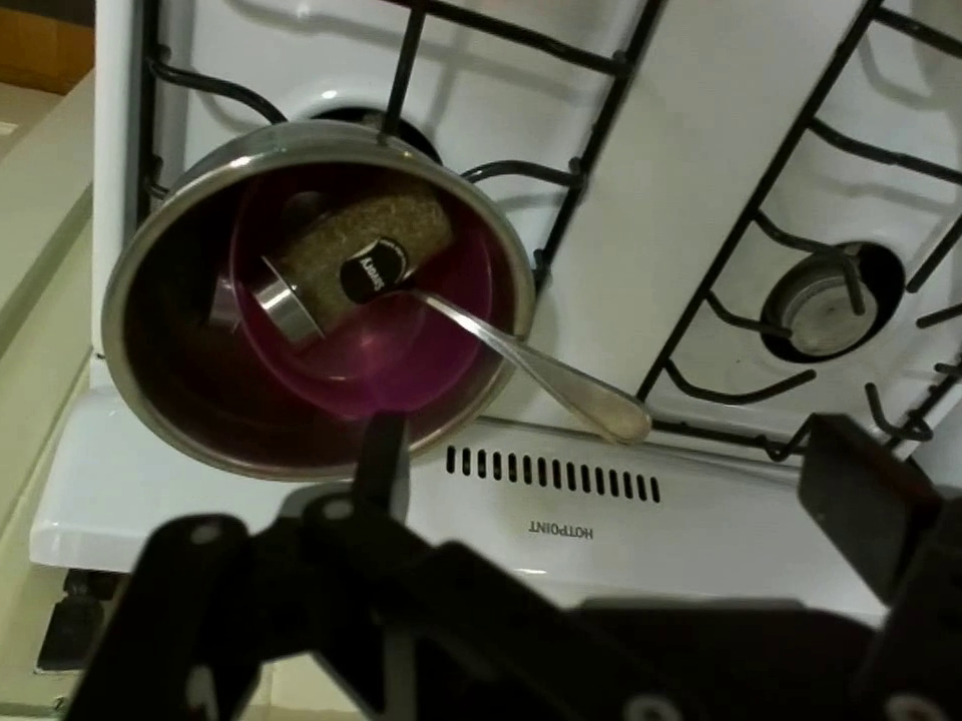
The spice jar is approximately 0.04 m in width.
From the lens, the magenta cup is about 0.36 m away.
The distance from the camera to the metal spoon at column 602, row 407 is 0.32 m.
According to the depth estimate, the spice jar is 0.31 m from the camera.
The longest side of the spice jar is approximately 0.09 m.
